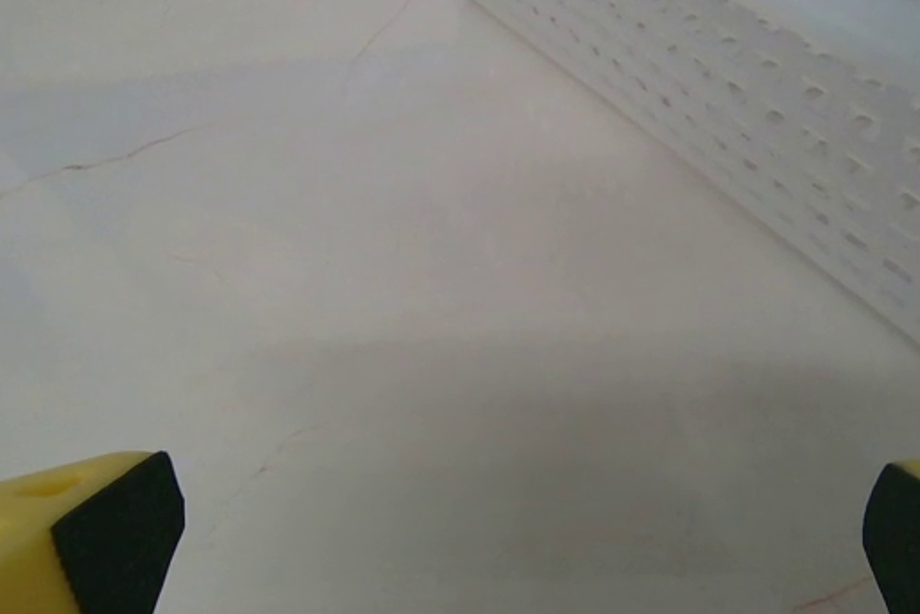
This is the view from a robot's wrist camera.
Prompt: How far do the fingertips need to slide left or right to match up with the white perforated plastic basket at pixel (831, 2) in millimeters? Tell me briefly.
Response: Roughly 45 mm right for the white perforated plastic basket.

Prompt: In this picture, how far from the camera is the white perforated plastic basket in millimeters? Tell me briefly.
Response: It's 103 mm away.

